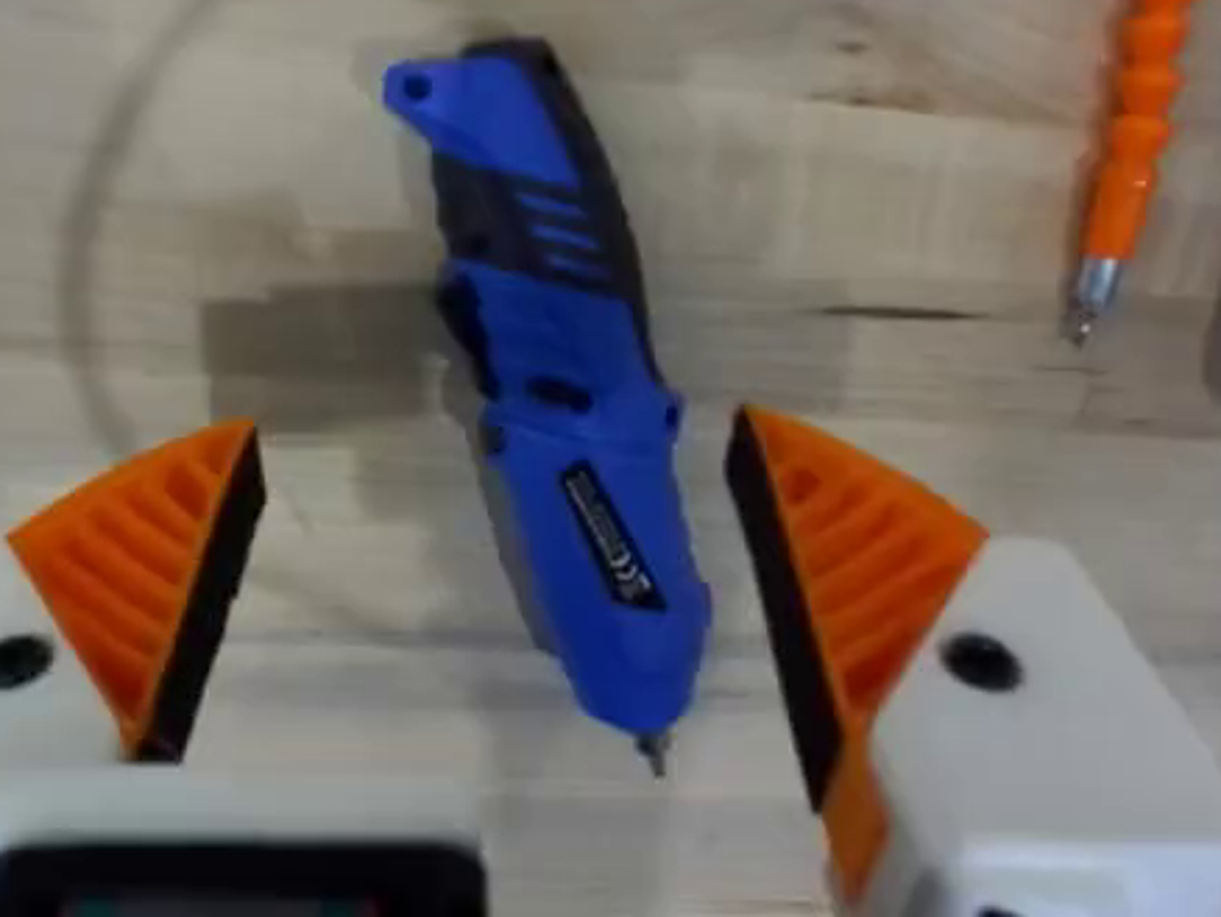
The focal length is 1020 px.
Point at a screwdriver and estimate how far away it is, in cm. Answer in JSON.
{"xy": [556, 472], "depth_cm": 27.0}
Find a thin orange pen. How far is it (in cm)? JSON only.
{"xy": [1138, 82], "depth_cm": 28.6}
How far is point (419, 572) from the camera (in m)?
0.319
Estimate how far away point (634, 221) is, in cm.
29.3
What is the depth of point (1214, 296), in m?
0.320
